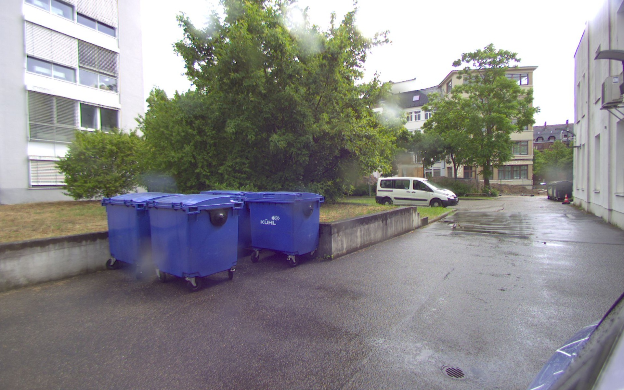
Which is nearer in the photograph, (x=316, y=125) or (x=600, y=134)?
(x=316, y=125)

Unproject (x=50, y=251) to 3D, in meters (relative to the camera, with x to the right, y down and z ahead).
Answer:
(-4.08, 0.91, 5.10)

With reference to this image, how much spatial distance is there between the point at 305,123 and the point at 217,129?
3182mm

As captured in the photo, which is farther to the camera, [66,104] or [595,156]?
[66,104]

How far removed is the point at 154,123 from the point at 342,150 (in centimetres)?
650

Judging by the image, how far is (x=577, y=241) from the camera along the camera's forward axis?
8264mm

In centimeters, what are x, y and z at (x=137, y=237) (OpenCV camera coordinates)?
(-272, 71, 514)

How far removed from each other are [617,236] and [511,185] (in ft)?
147

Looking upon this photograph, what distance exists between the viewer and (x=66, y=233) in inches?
230

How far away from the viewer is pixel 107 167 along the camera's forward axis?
49.7ft

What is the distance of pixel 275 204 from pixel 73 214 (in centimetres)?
707

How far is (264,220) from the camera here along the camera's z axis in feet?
20.0

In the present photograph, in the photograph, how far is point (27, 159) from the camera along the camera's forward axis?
1492cm

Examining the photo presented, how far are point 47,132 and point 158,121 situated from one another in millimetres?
8507

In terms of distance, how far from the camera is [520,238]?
885 centimetres

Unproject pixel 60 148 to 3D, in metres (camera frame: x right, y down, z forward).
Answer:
(-12.36, -2.07, 16.13)

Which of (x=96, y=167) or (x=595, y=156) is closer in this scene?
(x=96, y=167)

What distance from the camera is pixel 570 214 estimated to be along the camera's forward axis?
13949mm

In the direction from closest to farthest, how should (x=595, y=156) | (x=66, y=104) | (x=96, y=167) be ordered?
1. (x=96, y=167)
2. (x=595, y=156)
3. (x=66, y=104)

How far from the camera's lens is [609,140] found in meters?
11.4

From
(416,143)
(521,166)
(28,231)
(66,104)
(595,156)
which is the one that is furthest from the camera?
(521,166)

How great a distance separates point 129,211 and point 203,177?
4996 mm

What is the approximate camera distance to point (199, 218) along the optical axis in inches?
179
